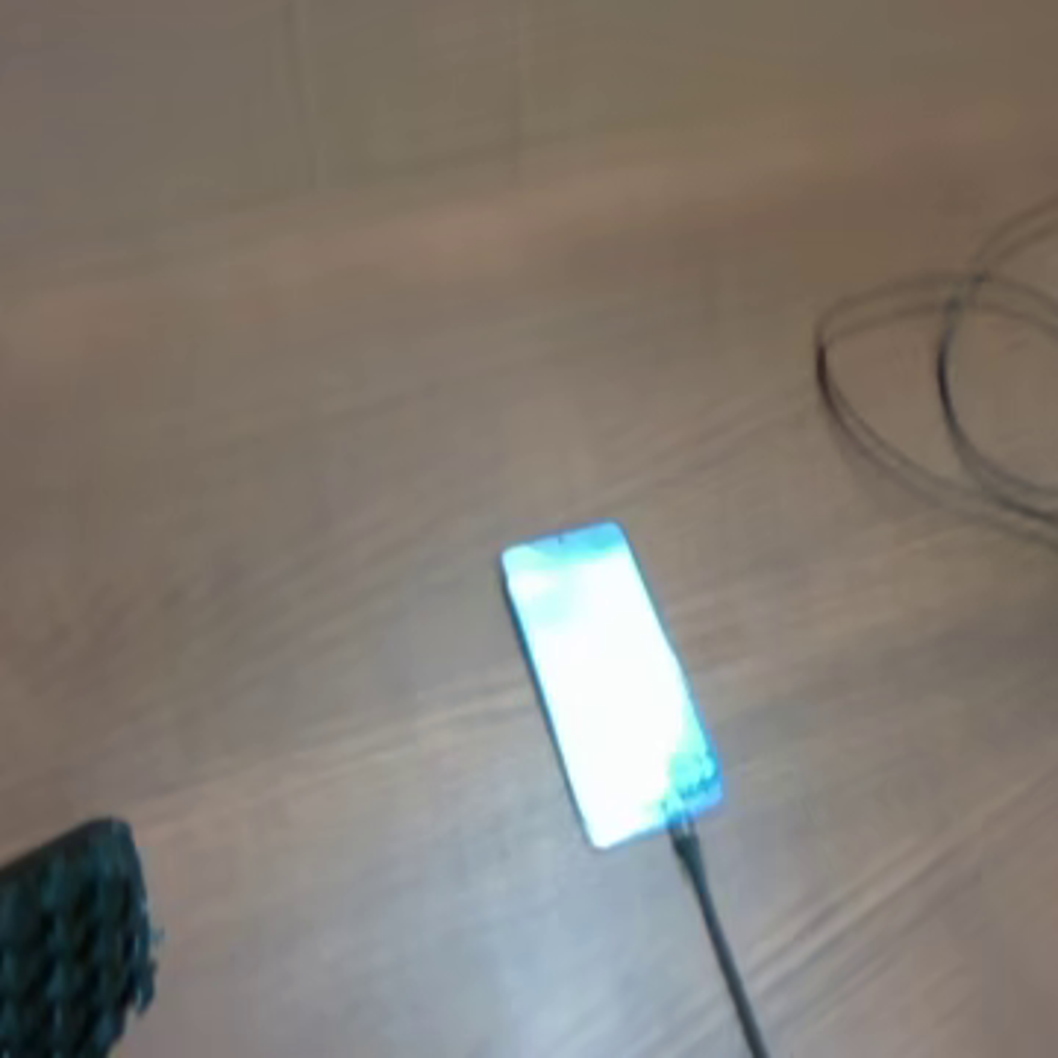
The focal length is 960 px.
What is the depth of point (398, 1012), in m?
0.42
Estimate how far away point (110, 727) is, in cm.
46.8
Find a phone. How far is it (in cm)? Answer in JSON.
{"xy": [606, 683], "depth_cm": 50.6}
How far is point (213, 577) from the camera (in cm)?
51.3
